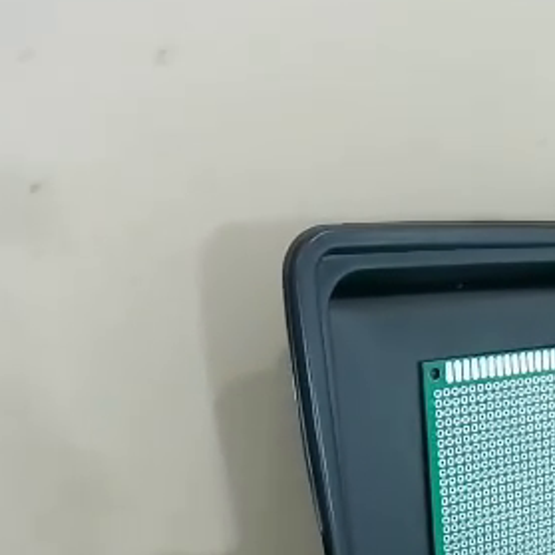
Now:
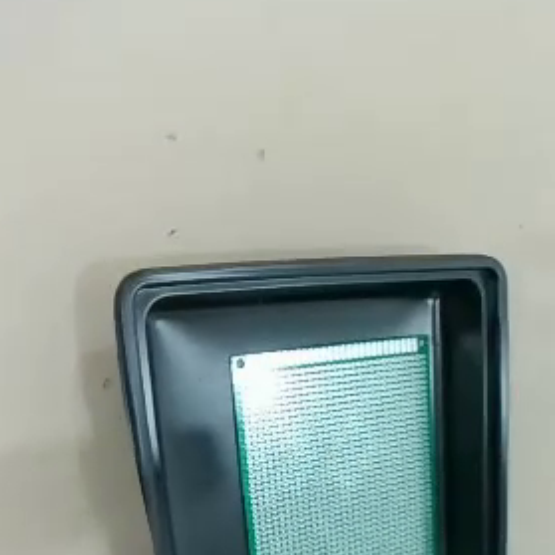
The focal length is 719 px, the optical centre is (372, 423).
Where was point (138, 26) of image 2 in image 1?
out of view
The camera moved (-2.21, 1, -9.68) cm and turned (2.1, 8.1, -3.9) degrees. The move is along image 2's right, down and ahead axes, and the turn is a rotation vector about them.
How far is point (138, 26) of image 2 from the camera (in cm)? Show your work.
In image 1: out of view, so can't triangulate
Depth ≈ 20.5 cm
